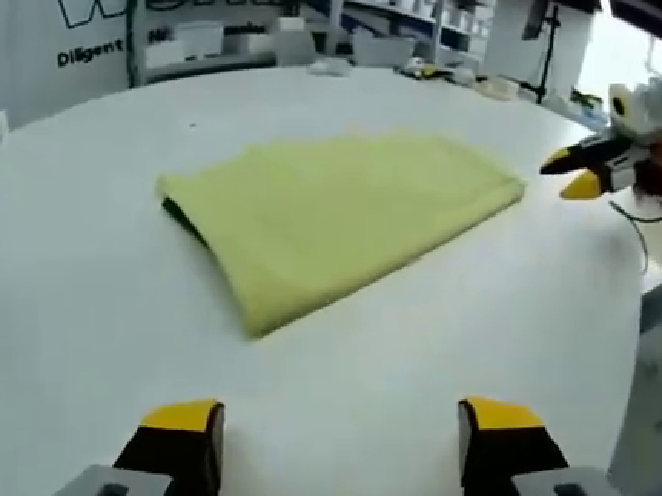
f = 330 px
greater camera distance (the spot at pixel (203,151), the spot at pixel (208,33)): spot at pixel (208,33)
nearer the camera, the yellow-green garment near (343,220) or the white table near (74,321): white table
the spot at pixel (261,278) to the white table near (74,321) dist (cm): 12.9
